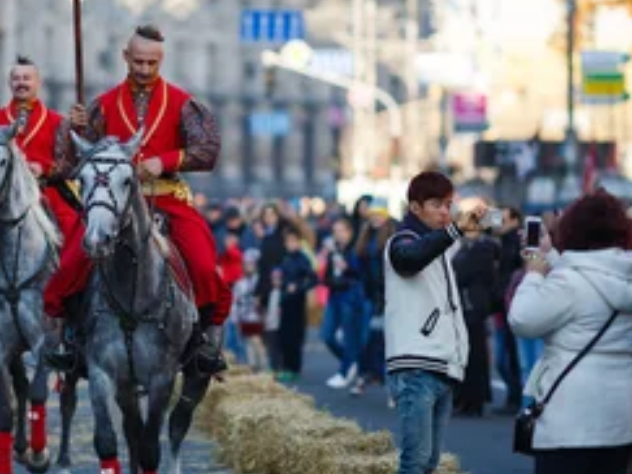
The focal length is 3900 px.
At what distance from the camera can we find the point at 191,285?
18520 millimetres

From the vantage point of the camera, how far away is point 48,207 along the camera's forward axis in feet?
72.7

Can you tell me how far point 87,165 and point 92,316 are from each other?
1.08m

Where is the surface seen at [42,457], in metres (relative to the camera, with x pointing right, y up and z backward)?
(-1.50, -1.21, -21.48)

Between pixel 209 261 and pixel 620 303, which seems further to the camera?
pixel 209 261

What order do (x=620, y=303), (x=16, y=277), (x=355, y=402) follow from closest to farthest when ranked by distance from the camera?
(x=620, y=303) → (x=16, y=277) → (x=355, y=402)

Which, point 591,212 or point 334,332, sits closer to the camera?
point 591,212

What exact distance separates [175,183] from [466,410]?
13493mm

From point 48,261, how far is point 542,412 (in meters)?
7.82

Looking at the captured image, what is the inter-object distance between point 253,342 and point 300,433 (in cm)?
1996

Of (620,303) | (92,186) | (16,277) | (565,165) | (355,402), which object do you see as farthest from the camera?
(565,165)

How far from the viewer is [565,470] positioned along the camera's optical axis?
557 inches

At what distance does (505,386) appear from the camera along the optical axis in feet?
118

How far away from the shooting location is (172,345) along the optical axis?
59.8 feet

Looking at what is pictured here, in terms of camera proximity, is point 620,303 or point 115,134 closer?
point 620,303

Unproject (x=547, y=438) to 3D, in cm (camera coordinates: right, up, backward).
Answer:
(83, -72, -1404)

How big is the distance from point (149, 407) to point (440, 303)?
62.6 inches

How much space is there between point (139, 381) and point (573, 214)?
4.27 meters

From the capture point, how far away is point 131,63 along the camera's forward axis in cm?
1843

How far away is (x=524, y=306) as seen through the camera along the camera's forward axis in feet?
46.2

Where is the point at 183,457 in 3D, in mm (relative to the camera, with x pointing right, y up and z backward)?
(-843, -1396, -24829)

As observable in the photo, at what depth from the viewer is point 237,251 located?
38.7 m

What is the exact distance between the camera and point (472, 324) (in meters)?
31.6
